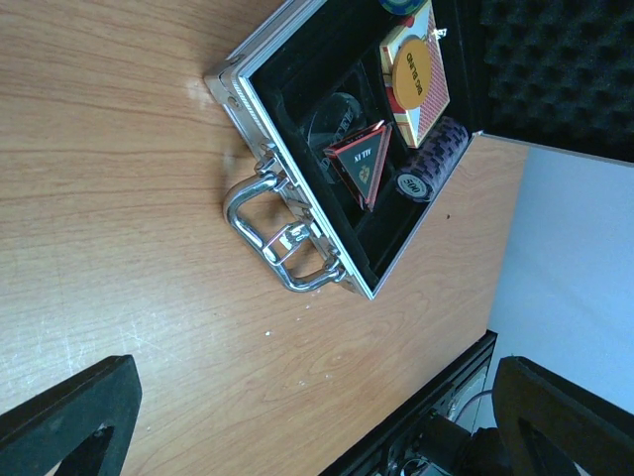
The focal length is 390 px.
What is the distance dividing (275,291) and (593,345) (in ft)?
2.234

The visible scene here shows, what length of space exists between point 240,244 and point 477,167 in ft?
1.242

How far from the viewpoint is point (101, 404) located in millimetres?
79

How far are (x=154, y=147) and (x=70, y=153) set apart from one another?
3.7cm

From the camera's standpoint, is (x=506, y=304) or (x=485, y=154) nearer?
(x=485, y=154)

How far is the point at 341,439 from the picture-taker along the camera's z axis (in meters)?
0.407

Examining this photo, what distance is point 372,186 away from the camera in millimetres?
294

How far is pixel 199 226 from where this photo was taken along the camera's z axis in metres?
0.217

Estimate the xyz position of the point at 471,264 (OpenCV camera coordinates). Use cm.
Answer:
(23.3, 3.6, 57.0)

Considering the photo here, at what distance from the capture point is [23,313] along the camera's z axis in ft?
0.535

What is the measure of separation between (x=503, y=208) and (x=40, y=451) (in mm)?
666

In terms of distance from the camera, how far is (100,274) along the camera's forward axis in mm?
183

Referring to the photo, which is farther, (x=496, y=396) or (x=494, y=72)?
(x=494, y=72)

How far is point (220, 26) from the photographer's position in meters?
0.197

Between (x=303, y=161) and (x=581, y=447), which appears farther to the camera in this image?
(x=303, y=161)

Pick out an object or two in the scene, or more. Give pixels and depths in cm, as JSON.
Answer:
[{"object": "black-red triangle", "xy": [362, 169], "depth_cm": 28.0}, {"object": "card pack", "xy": [431, 109], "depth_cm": 32.1}, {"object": "orange disc", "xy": [408, 74], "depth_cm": 27.8}]

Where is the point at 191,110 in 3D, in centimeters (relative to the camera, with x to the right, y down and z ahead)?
(-6.2, -6.6, 19.7)

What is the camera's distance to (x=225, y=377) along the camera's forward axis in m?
0.260
